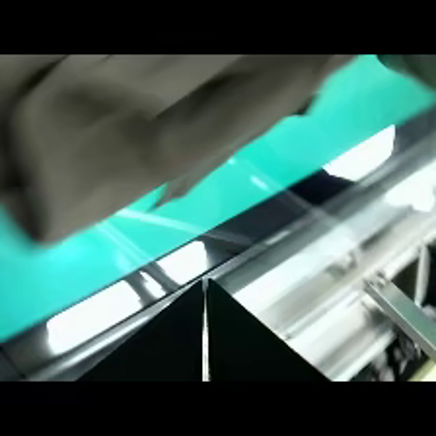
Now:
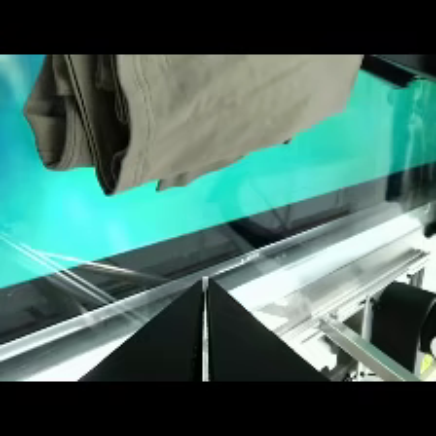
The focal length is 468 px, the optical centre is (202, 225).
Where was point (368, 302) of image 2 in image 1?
[425, 250]
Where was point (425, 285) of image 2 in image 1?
out of view
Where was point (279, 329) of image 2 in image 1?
[318, 296]
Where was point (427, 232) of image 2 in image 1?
out of view
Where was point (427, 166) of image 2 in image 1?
out of view
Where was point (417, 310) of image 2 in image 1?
out of view
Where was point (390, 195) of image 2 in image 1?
out of view
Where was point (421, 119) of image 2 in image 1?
out of view
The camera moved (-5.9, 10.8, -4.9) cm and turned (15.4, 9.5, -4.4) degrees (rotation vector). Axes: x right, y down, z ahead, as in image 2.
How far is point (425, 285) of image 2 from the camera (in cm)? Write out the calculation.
Same point in image 1: out of view, so can't triangulate
Estimated depth ≈ 87.7 cm
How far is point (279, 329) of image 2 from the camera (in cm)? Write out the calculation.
Same point in image 1: (318, 296)
Lens distortion: small
With the camera's turn undone = (318, 296) rotated by (-15.4, -9.5, 4.4) degrees = (233, 436)
Disparity in y = 436 - 329 = 107 px
Pixels from centre = 436 - 225 = 211 px
Depth = (focal length * move down - pixels from centre * move ahead) / disparity = (468 * 10.8 - 211 * (-4.9)) / 107 = (5054.4 - (-1033.9)) / 107 = 6088.3 / 107 = 56.9 cm
